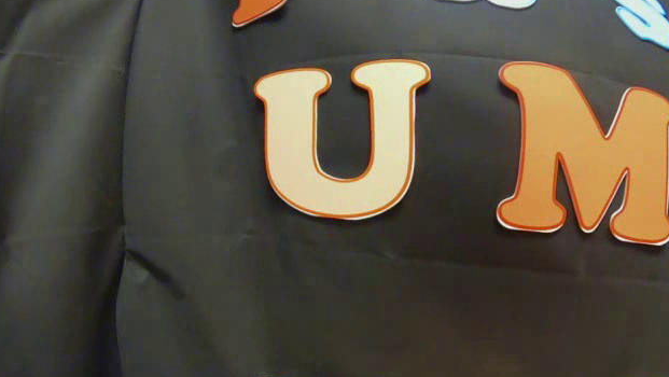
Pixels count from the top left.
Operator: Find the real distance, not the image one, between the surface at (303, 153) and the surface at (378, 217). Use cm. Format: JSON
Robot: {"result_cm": 19.4}
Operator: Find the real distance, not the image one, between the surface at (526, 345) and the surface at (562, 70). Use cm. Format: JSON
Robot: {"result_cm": 55.0}
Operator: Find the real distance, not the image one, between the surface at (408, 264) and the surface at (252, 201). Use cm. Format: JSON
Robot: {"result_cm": 33.4}
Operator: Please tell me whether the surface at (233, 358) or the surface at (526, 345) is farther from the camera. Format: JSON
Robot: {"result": "surface at (233, 358)"}
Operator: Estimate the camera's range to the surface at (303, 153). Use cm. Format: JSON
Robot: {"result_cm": 64.1}
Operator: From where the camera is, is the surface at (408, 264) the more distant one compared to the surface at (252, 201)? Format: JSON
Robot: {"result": false}
